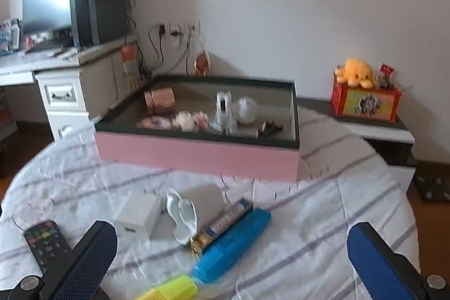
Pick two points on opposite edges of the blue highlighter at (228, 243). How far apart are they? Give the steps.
Physical size: about 2.8 cm
Edges: (220, 235), (242, 257)
Size in the image = sqrt((242 - 220)^2 + (257 - 235)^2) = 31 px
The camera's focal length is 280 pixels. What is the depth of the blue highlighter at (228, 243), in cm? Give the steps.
Distance = focal length * physical size / size in the image = 280 * 2.8 / 31 = 25.3 cm
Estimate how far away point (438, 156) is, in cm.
143.3
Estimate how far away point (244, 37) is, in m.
1.33
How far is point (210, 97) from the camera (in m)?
0.54
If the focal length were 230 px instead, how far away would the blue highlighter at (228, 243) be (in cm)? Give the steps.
Distance = focal length * physical size / size in the image = 230 * 2.8 / 31 = 20.8 cm
